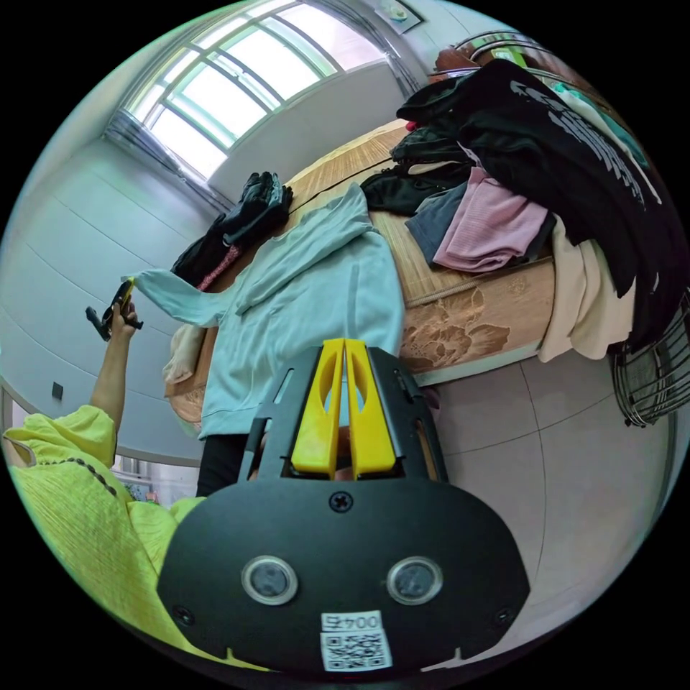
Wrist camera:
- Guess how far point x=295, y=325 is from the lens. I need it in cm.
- 35.1 cm
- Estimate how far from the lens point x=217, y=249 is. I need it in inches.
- 27.7 in
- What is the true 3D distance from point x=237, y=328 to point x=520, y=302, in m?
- 0.589 m
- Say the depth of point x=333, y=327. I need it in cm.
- 29.5 cm
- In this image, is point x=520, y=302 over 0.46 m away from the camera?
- nope
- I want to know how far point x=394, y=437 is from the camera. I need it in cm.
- 6.7 cm
